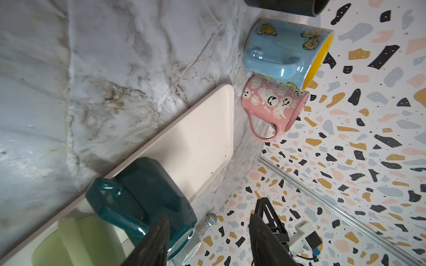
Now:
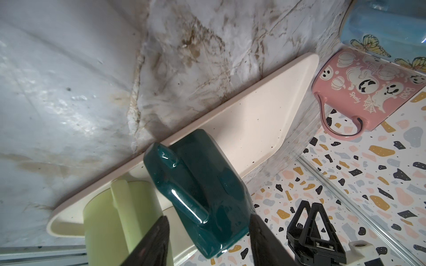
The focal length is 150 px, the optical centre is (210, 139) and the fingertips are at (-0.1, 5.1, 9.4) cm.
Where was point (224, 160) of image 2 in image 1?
[164, 180]
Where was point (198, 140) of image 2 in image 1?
[140, 166]
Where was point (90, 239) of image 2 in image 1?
out of view
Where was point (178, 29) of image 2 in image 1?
[99, 92]
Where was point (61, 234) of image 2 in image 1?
out of view
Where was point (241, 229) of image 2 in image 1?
[177, 232]
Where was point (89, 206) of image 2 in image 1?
[38, 252]
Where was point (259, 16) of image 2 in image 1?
[169, 70]
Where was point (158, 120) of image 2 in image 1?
[98, 158]
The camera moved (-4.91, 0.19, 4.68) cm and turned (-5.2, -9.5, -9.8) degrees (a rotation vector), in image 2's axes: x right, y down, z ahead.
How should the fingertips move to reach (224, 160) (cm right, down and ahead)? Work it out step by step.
Match in image 1: (164, 180)
Lens distortion: small
With the camera's turn undone = (164, 180) rotated by (5.2, 9.5, 9.8) degrees = (186, 159)
Shift in x = 186 − 224 = -38 px
Pixels from centre = 186 − 210 = -24 px
Depth = (focal length × move right − pixels from centre × move ahead) / shift = (150 × (-4.91) − (-24) × 4.68) / (-38) = (-736.5 − (-112.32)) / (-38) = -624.18 / (-38) = 16.4 cm
Right of the camera = (x − centre x) × depth / focal length = (224 − 210) × 16.4 / 150 = 1.5 cm
Down from the camera = (y − centre y) × depth / focal length = (160 − 139) × 16.4 / 150 = 2.3 cm
From the fingertips = (right, down, depth) − fingertips = (1.5, 2.3, 16.4) − (-0.1, 5.1, 9.4) = (1.6, -2.8, 7.0) cm
Is that point where the fingertips would close? no
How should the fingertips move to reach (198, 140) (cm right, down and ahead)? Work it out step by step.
Match in image 1: (140, 166)
Lens distortion: small
With the camera's turn undone = (140, 166) rotated by (5.2, 9.5, 9.8) degrees = (167, 142)
Shift in x = 167 − 198 = -31 px
Pixels from centre = 167 − 210 = -43 px
Depth = (focal length × move right − pixels from centre × move ahead) / shift = (150 × (-4.91) − (-43) × 4.68) / (-31) = (-736.5 − (-201.24)) / (-31) = -535.26 / (-31) = 17.3 cm
Right of the camera = (x − centre x) × depth / focal length = (198 − 210) × 17.3 / 150 = -1.4 cm
Down from the camera = (y − centre y) × depth / focal length = (140 − 139) × 17.3 / 150 = 0.1 cm
From the fingertips = (right, down, depth) − fingertips = (-1.4, 0.1, 17.3) − (-0.1, 5.1, 9.4) = (-1.3, -5.0, 7.9) cm
Is that point where the fingertips would close? no
